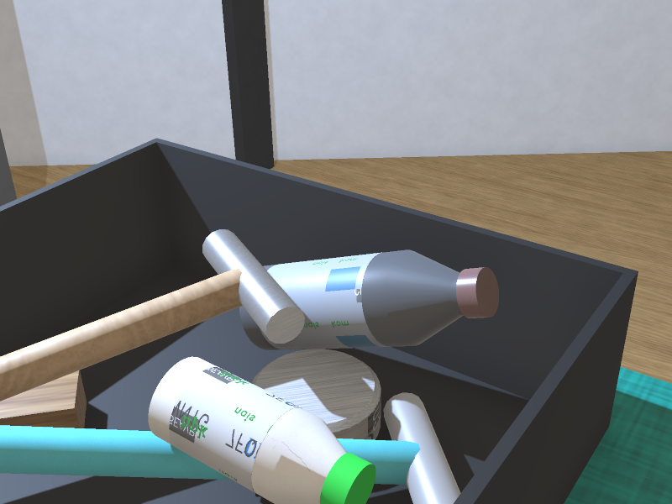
Input: How much farther away does the surface at 395,300 sit than the bottle at 255,438? I need it in mm. Roughly is fine. Digits only.
Output: 96
Input: How much farther away does the surface at 495,183 sit than the surface at 538,465? I need it in mm. Roughly is fine. Digits only.
Output: 2427
Input: How much farther away does the surface at 470,49 sit than the surface at 188,149? I need it in mm. Roughly is fine. Digits only.
Output: 2191
Input: Find the real distance, not the image one, between the bottle at 255,438 and the surface at 188,149. I need it in mm. Roughly is fine. Digits only.
Output: 324
Input: Report the depth value at the hammer at 161,318. I need it in mm. Roughly is fine. Digits only.
Output: 513
Input: Guess how far the surface at 432,286 is from the lens. I need it in mm. Roughly is fine. Digits only.
Output: 490
Input: How far apart are the hammer at 161,318 and the surface at 495,183 in real space, point to point? I need it in mm. Roughly is fine. Digits only.
Output: 2428
